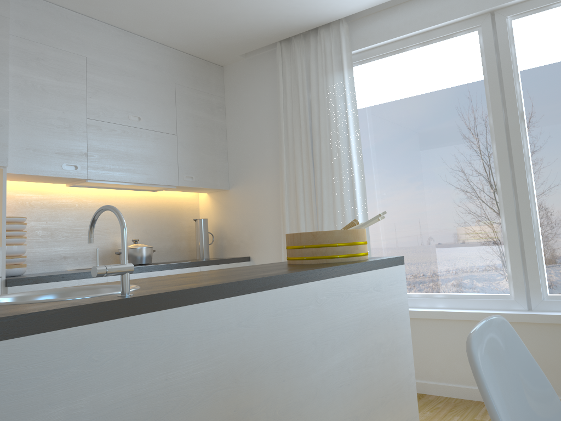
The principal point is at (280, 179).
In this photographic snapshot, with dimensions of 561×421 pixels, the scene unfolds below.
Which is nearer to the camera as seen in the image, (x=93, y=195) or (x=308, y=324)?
(x=308, y=324)

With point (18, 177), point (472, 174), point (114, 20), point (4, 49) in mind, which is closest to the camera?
point (4, 49)

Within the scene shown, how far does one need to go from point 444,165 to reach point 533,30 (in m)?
1.01

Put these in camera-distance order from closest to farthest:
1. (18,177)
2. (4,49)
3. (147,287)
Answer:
(147,287)
(4,49)
(18,177)

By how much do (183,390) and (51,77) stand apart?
8.54 ft

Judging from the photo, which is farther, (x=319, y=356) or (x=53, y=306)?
(x=319, y=356)

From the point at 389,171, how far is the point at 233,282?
2.45m

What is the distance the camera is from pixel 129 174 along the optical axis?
11.5 feet

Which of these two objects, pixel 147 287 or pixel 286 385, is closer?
pixel 147 287

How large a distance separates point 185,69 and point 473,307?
2.87 m

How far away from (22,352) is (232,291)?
22.0 inches

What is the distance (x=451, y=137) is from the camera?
10.9 ft

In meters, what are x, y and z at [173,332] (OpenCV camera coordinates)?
(-0.25, 0.36, 1.14)

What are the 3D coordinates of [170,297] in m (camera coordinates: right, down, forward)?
(-0.26, 0.28, 1.14)

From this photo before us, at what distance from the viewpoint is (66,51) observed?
10.6 feet

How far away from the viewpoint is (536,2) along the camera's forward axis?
9.94 feet

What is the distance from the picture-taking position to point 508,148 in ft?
10.2

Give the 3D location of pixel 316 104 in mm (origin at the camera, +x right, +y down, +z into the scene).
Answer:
(280, -589, 3786)

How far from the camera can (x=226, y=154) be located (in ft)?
14.4

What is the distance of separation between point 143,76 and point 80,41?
0.53m

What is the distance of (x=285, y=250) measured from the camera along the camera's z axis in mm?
3857

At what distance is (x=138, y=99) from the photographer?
12.0 ft

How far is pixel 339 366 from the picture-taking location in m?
1.71
